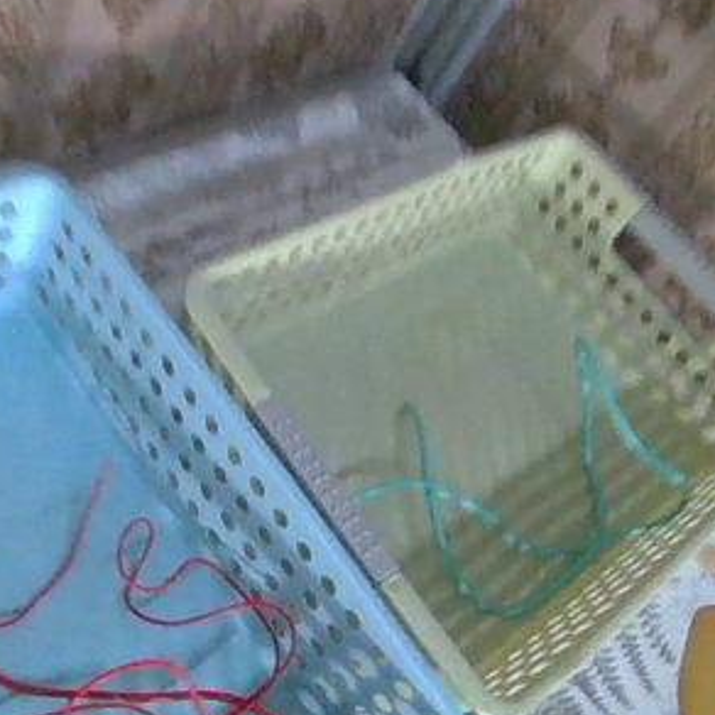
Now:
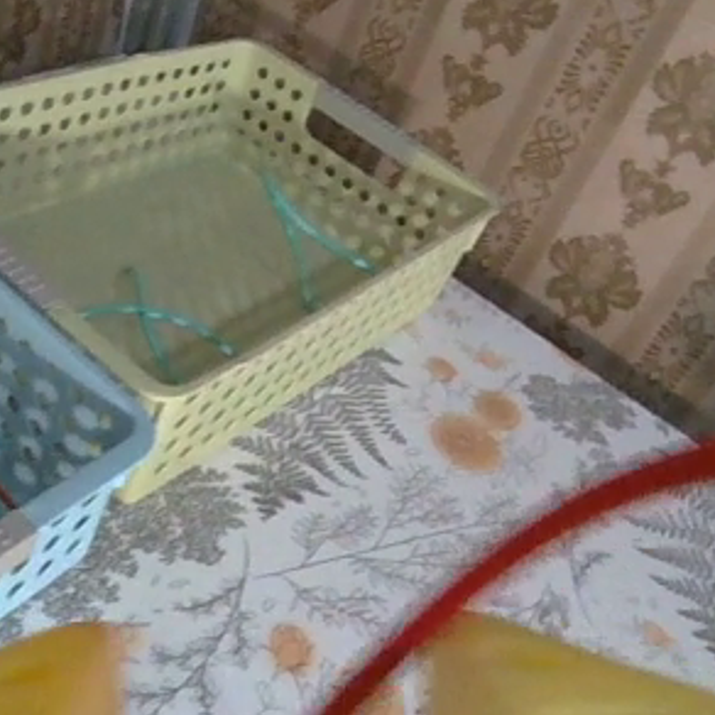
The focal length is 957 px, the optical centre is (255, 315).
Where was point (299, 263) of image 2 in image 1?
[578, 402]
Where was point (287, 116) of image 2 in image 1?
[593, 224]
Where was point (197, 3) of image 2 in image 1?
[492, 23]
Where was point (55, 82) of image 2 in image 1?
[370, 199]
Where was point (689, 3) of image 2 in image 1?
out of view
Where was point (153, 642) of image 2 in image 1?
out of view
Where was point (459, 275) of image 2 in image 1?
out of view
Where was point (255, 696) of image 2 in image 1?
out of view
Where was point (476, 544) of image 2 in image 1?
out of view
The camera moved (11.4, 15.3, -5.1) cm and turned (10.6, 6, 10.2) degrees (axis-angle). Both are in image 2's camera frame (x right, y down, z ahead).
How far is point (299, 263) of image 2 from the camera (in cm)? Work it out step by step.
In image 1: (578, 402)
Lens distortion: small
With the camera's turn undone = (578, 402) rotated by (-10.6, -6, -10.2) degrees = (503, 529)
Shift in y = 529 − 263 = 266 px
Pixels from centre = 529 − 315 = 214 px
Depth = (focal length × move down − pixels from centre × move ahead) / shift = (957 × 15.3 − 214 × (-5.1)) / 266 = (14642.1 − (-1091.4)) / 266 = 15733.5 / 266 = 59.1 cm
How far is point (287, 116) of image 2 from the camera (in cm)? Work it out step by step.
In image 1: (593, 224)
Lens distortion: small
With the camera's turn undone = (593, 224) rotated by (-10.6, -6, -10.2) degrees = (478, 353)
Shift in y = 353 − 116 = 237 px
Pixels from centre = 353 − 315 = 38 px
Depth = (focal length × move down − pixels from centre × move ahead) / shift = (957 × 15.3 − 38 × (-5.1)) / 237 = (14642.1 − (-193.8)) / 237 = 14835.9 / 237 = 62.6 cm
